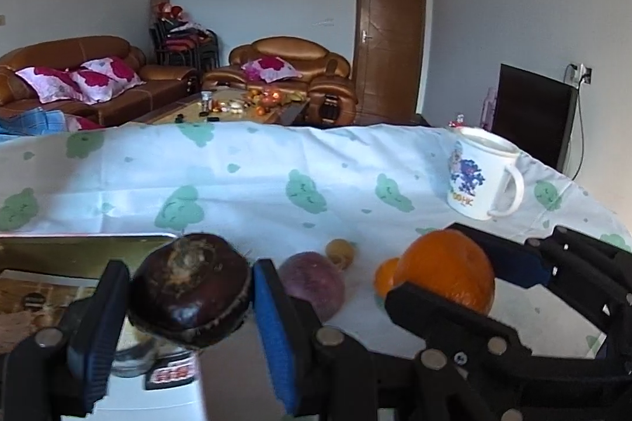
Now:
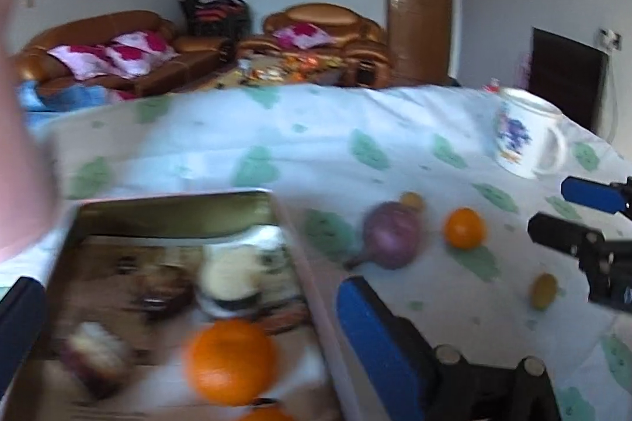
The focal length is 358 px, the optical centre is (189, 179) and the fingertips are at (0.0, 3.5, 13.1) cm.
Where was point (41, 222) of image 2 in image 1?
out of view
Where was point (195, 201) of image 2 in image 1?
[101, 243]
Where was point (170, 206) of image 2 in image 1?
[77, 246]
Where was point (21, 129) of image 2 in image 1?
out of view
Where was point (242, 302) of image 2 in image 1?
[137, 351]
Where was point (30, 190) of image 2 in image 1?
out of view
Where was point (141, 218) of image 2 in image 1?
[50, 256]
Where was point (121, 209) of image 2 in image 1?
[27, 246]
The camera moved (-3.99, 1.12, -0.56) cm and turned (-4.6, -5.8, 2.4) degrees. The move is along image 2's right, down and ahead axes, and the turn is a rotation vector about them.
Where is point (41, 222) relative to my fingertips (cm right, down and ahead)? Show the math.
Same point in image 1: out of view, so can't triangulate
Estimated depth: about 30.3 cm
Right of the camera: about -13.4 cm
Down from the camera: about 3.9 cm
From the fingertips = (right, down, depth) - fingertips = (-13.4, 3.9, 30.3) - (0.0, 3.5, 13.1) = (-13.4, 0.4, 17.2) cm
Between the fingers? no
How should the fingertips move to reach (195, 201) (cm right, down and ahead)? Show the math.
Same point in image 1: (101, 243)
Lens distortion: small
Corrected for the turn = (101, 243) rotated by (4.6, 5.8, -2.4) degrees = (141, 216)
Shift in x = 141 - 195 = -54 px
Pixels from centre = 141 - 189 = -48 px
Depth = (focal length * move right - pixels from centre * move ahead) / shift = (358 * (-3.99) - (-48) * (-0.56)) / (-54) = (-1428.42 - 26.88) / (-54) = -1455.3 / (-54) = 26.9 cm
Right of the camera = (x - centre x) * depth / focal length = (195 - 189) * 26.9 / 358 = 0.5 cm
Down from the camera = (y - centre y) * depth / focal length = (201 - 179) * 26.9 / 358 = 1.7 cm
From the fingertips = (right, down, depth) - fingertips = (0.5, 1.7, 26.9) - (0.0, 3.5, 13.1) = (0.5, -1.8, 13.8) cm
Between the fingers? no
